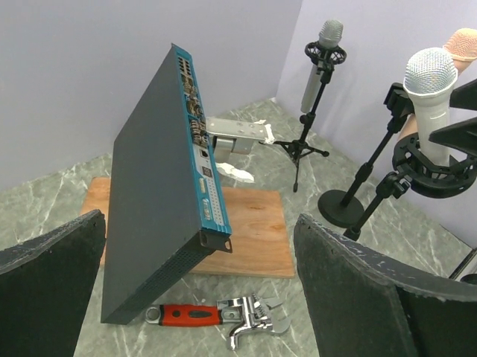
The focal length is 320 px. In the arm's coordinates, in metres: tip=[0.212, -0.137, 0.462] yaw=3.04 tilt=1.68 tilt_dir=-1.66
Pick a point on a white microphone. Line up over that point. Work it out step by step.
White microphone: at (431, 71)
Going straight down, the gripper lands: below the image
Offset right in the image ≈ 0.233 m
Offset up in the image ≈ 0.224 m
Image right, in the arm's axes = (cos(yaw), sin(yaw)) = (cos(3.04), sin(3.04)) = (-0.995, 0.101)
Image up, in the arm's axes = (-sin(yaw), cos(yaw)) = (-0.101, -0.995)
Move = offset right · image right + offset up · image up = 0.233 · (-0.995, 0.101) + 0.224 · (-0.101, -0.995) = (-0.254, -0.199) m
Target = tip + move = (0.212, -0.137) + (-0.254, -0.199) = (-0.042, -0.336) m
Length of the move = √((-0.254)² + (-0.199)²) = 0.323 m
Lined up already (within 0.02 m)? 0.323 ≥ 0.02, so no
